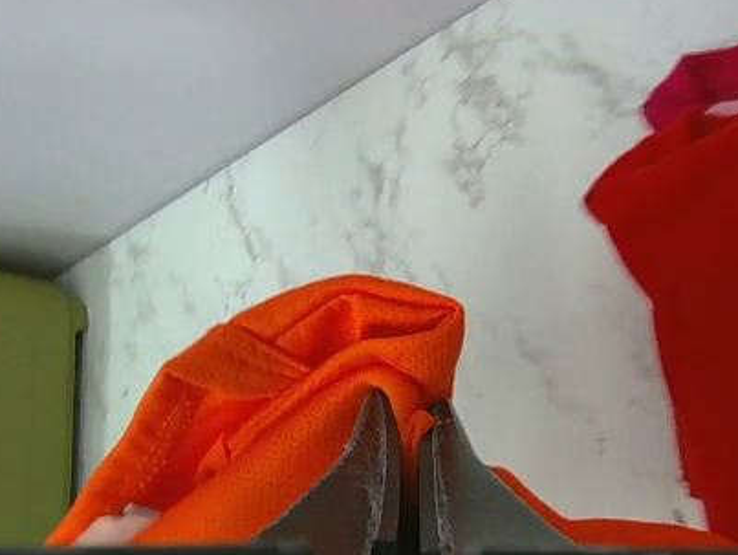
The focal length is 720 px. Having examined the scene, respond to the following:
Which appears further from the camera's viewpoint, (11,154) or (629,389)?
(11,154)

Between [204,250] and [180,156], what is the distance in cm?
8.6

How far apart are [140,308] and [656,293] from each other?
559mm

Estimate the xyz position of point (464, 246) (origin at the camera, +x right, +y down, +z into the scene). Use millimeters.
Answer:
(63, -20, 466)

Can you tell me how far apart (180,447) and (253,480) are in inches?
1.19

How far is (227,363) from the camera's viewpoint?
0.17 m

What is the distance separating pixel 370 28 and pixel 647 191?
0.26 meters

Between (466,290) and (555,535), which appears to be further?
(466,290)

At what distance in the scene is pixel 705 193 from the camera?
0.29 metres

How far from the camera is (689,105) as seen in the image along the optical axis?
1.172ft

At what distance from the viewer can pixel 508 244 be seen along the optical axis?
443 millimetres

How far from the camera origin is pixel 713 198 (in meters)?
0.29

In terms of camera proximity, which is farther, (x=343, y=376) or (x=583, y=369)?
(x=583, y=369)

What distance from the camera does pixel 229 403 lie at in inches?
6.64

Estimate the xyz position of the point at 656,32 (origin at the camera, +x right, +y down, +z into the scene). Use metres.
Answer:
(0.161, -0.138, 0.395)

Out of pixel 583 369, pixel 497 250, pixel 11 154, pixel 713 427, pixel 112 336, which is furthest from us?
pixel 112 336

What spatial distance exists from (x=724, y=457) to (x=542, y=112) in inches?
9.63

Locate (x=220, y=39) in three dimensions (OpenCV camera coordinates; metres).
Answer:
(-0.100, -0.161, 0.502)

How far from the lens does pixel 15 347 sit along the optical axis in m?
0.74

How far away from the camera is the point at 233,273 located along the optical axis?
637 millimetres

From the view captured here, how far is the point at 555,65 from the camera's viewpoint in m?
0.44

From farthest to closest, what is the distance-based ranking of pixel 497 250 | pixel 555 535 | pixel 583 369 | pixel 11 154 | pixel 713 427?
pixel 11 154, pixel 497 250, pixel 583 369, pixel 713 427, pixel 555 535

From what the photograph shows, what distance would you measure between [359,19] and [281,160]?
0.16 meters
